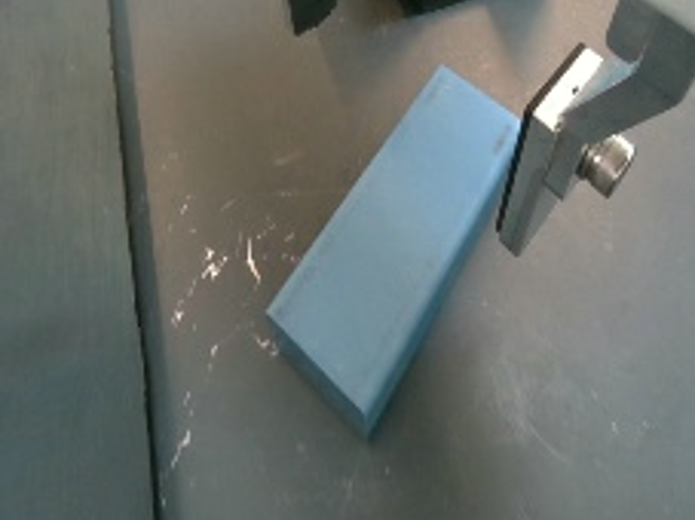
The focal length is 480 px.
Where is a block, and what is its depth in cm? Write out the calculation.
Position in the image: (362, 301)
Opposite edges: (337, 213), (451, 278)
Size in the image = √((451 − 337)² + (278 − 213)²) = 131 px
True size ≈ 4.1 cm
Depth = focal length × true size ÷ size in the image = 480 × 4.1 ÷ 131 = 15.0 cm
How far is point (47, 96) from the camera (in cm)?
17.7
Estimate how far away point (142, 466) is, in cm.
14.1
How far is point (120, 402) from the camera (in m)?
0.14
